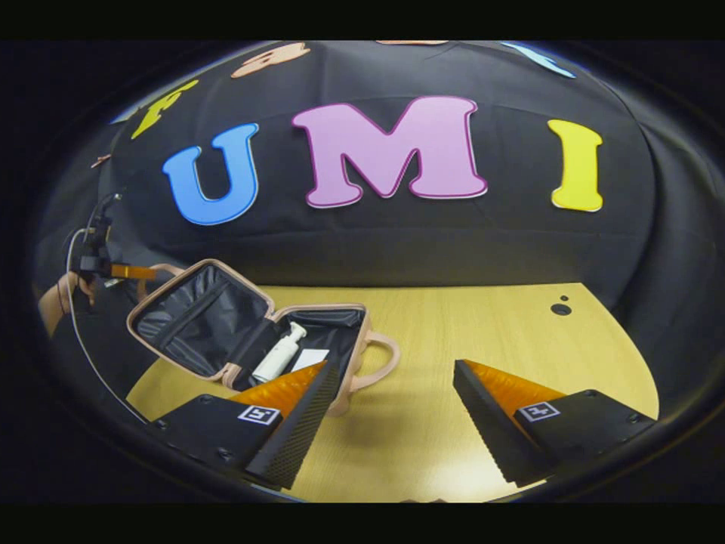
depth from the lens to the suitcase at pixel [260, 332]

Looking through the camera, the suitcase at pixel [260, 332] is about 463 millimeters away.

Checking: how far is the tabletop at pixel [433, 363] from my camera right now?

The tabletop at pixel [433, 363] appears at a camera distance of 392 millimeters.

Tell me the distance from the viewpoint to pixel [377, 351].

The camera sees pixel [377, 351] at a depth of 438 millimeters.

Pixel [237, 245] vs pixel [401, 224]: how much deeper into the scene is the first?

Along the optical axis, pixel [237, 245] is offset behind pixel [401, 224] by 118 millimeters.

